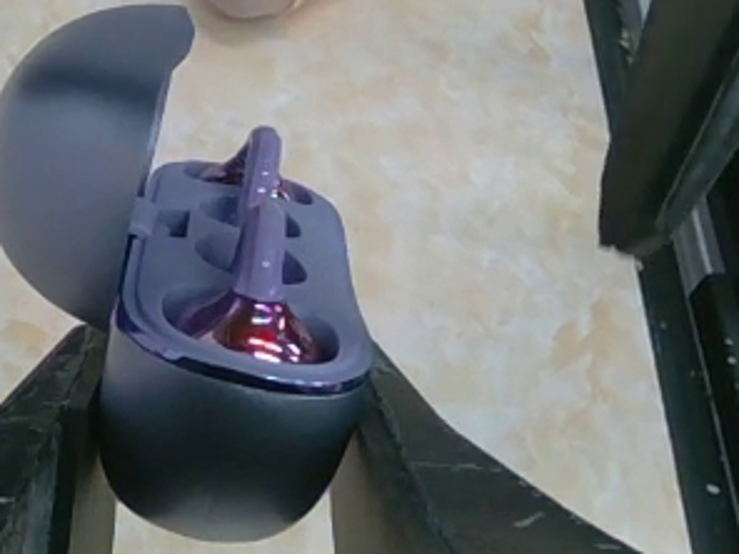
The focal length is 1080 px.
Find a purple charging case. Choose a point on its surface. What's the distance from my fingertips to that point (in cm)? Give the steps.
Where the fingertips would meet: pixel (220, 364), depth ≈ 14.9 cm
Purple charging case: pixel (220, 422), depth ≈ 10.3 cm
Ahead = object depth - fingertip depth = 10.3 - 14.9 = -4.6 cm
Right of the fingertips ≈ 0.0 cm
Down from the fingertips ≈ 0.0 cm
Distance = √(ahead² + right² + down²) = √((-4.6)² + 0.0² + 0.0²) = 4.6 cm
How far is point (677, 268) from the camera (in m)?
0.535
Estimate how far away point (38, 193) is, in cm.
11.0
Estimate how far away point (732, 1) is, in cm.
9.9
